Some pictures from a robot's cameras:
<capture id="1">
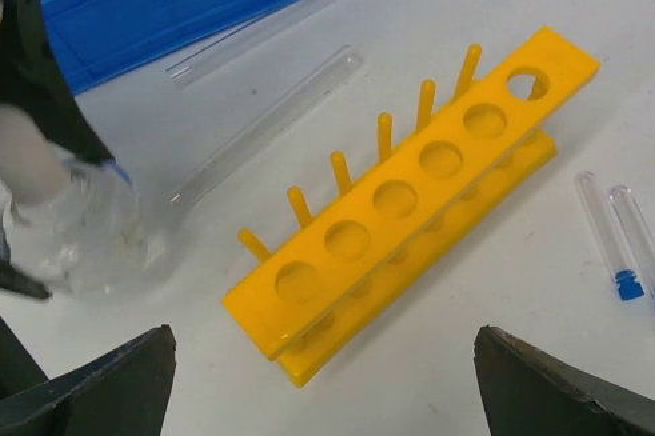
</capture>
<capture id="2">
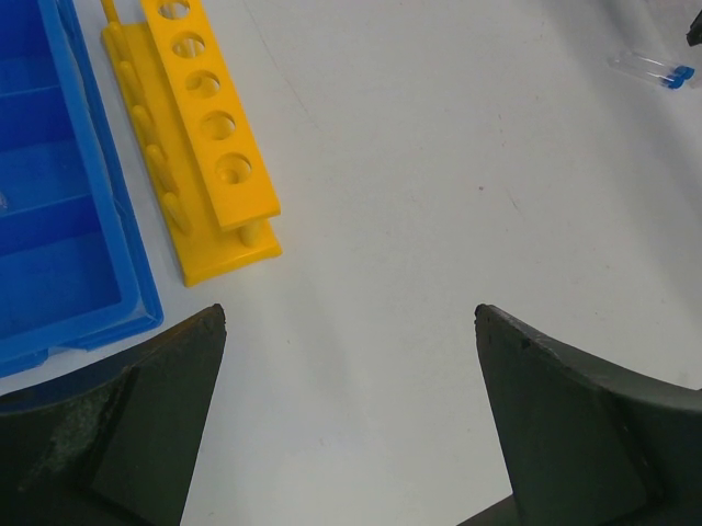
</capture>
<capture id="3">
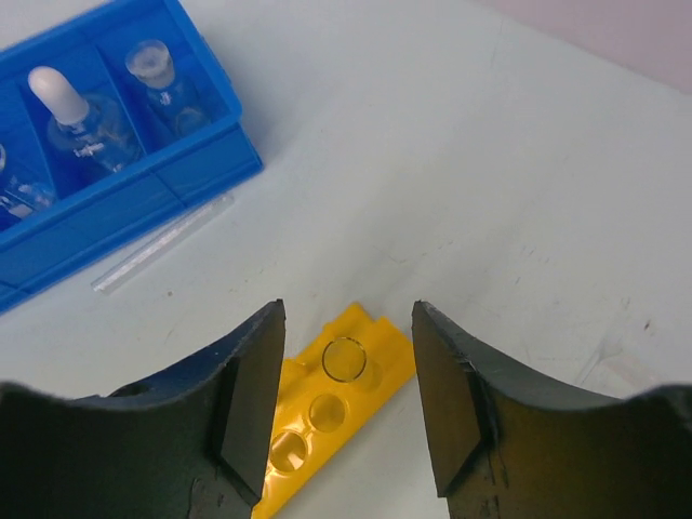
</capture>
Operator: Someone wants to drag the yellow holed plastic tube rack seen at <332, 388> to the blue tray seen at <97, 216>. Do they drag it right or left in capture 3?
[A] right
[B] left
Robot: B
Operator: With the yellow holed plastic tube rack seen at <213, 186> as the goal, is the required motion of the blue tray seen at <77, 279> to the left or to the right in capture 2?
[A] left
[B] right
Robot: B
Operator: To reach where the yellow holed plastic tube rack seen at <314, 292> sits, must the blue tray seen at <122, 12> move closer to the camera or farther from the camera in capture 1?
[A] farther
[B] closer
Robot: B
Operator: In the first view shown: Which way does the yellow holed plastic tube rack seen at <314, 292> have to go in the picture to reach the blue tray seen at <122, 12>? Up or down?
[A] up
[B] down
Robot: A
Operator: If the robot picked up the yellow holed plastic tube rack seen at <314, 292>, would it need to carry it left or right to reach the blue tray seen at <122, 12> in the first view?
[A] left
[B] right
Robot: A
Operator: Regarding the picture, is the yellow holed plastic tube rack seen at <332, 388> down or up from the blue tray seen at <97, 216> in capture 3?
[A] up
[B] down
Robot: B
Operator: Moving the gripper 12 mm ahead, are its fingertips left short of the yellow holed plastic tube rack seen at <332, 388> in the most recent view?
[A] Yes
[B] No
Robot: A
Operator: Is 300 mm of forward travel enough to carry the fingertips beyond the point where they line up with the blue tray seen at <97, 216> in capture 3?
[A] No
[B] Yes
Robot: B
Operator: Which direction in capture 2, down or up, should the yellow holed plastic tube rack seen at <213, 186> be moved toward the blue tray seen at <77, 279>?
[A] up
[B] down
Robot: B
